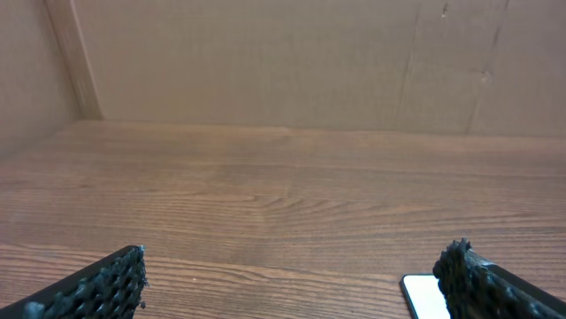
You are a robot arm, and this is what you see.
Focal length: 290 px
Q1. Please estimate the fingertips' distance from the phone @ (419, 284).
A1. 42 millimetres

